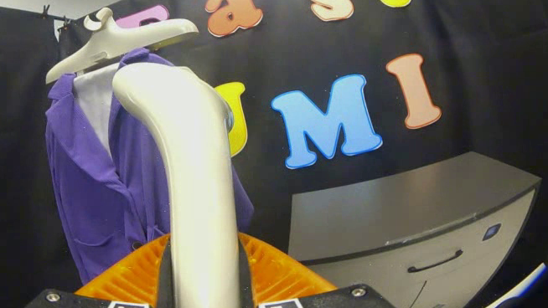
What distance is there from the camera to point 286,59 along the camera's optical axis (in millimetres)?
925

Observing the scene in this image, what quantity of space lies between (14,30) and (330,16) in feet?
4.656

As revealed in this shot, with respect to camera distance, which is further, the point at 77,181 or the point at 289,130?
the point at 289,130

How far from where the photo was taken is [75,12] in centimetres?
155.1

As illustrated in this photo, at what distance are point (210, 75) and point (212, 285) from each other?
96.4 centimetres

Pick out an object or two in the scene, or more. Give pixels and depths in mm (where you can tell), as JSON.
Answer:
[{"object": "cream-white garment steamer", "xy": [194, 181], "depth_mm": 123}, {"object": "white hanger", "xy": [115, 43]}, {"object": "purple shirt", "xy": [102, 181], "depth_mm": 383}, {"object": "grey cabinet", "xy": [412, 223], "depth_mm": 434}]

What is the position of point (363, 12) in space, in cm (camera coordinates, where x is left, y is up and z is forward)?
(-37.7, 58.1, 87.5)

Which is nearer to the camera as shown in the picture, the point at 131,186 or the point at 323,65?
the point at 131,186

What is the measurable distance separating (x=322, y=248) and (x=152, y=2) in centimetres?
118.8

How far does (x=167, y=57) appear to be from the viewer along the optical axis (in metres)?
0.955

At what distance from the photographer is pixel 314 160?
0.944 m

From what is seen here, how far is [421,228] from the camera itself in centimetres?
40.6

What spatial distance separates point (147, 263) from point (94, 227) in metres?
0.443

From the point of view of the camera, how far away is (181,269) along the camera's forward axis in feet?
0.341

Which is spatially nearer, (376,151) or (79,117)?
(79,117)

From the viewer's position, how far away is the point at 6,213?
604 millimetres

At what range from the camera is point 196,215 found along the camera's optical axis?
4.60 inches

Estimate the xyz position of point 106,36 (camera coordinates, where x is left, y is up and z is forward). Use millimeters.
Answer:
(317, 261, 414)
